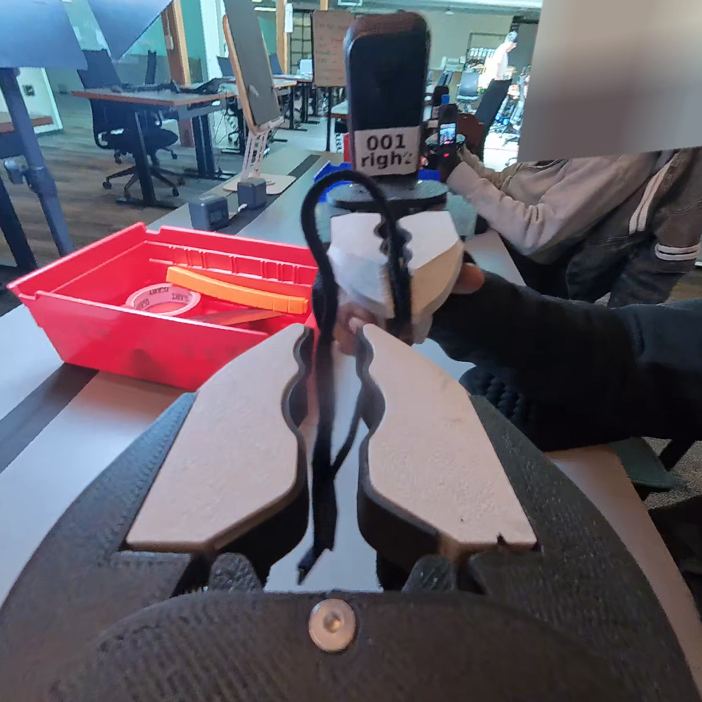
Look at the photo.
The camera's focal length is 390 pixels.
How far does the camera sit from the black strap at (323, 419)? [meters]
roughly 0.200 meters
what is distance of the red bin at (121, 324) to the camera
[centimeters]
roughly 37.4 centimeters
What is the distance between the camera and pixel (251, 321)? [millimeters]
roughly 540 millimeters
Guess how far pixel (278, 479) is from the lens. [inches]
roughly 2.9 inches
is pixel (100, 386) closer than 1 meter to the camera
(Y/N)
Y
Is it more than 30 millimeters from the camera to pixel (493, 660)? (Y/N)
Y
